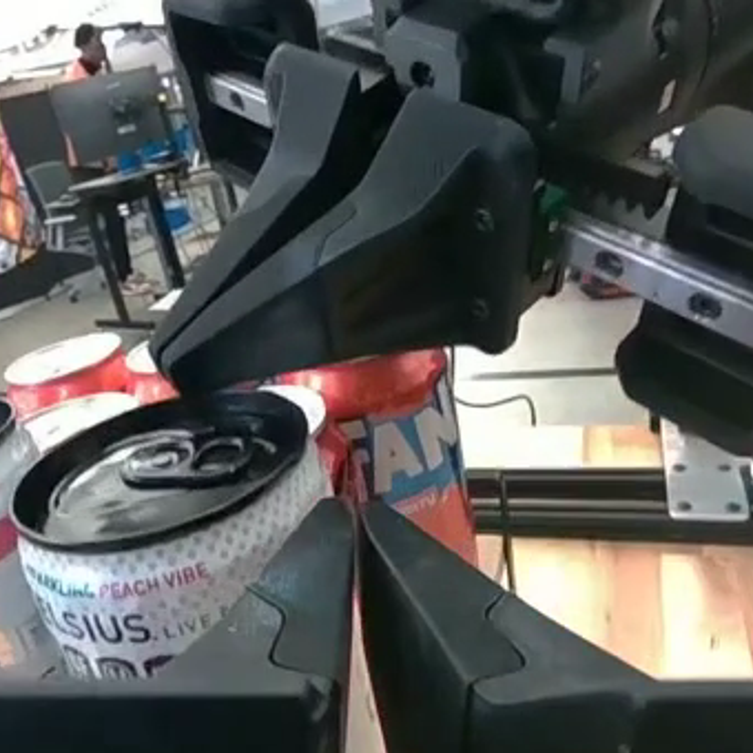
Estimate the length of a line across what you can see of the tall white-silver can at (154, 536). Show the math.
True size ≈ 5.8 cm
Edge pixels: (29, 590), (322, 465)
Size in pixels = √((322 − 29)² + (590 − 465)²) = 319 px
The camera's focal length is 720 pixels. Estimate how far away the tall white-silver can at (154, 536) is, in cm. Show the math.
Depth = focal length × true size / size in pixels = 720 × 5.8 / 319 = 13.1 cm
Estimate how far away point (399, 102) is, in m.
0.168
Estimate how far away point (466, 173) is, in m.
0.139
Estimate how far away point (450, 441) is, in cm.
27.1
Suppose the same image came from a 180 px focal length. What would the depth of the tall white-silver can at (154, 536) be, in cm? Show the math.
Depth = focal length × true size / size in pixels = 180 × 5.8 / 319 = 3.3 cm
